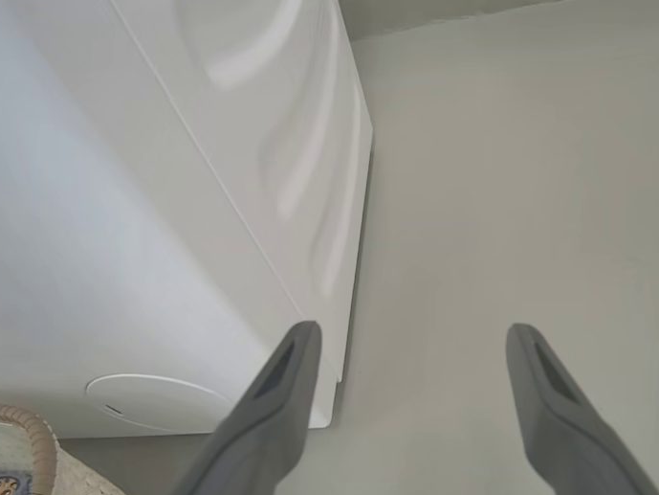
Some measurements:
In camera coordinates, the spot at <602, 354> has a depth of 366 mm.
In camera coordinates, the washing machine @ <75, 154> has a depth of 171 mm.
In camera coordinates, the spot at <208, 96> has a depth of 235 mm.
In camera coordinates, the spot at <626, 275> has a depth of 404 mm.
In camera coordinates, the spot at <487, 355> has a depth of 401 mm.
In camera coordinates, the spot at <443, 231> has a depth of 511 mm.
